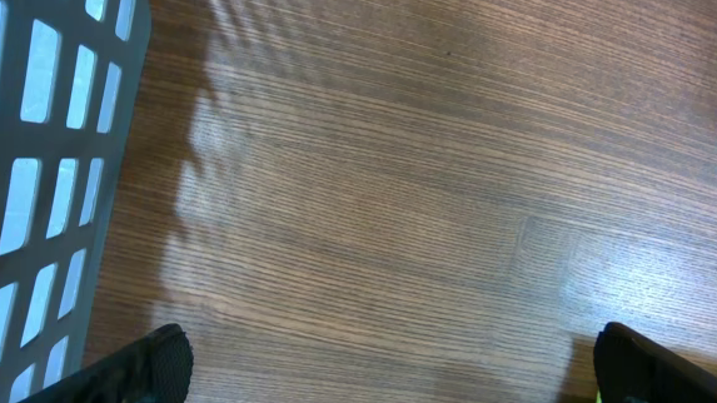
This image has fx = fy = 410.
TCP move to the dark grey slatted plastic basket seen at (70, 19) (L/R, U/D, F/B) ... 4 inches left, then 3 inches up, then 3 inches forward
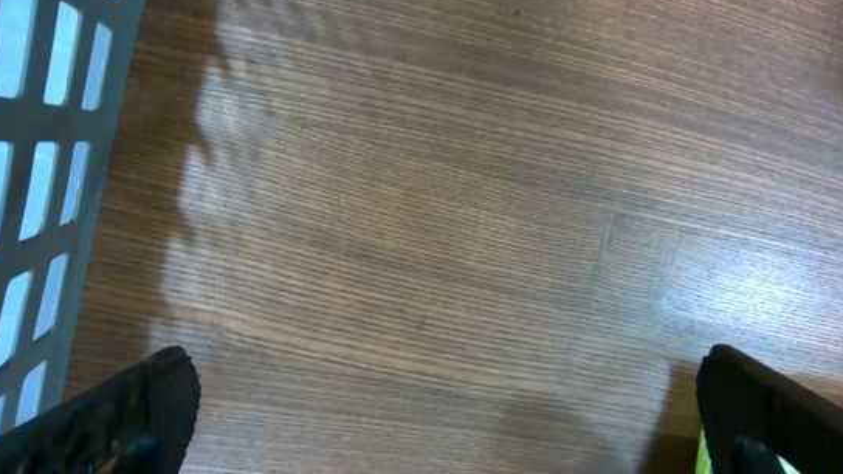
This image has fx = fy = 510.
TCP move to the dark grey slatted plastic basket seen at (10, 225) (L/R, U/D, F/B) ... 5 inches left, then 0 inches up, then 2 inches forward
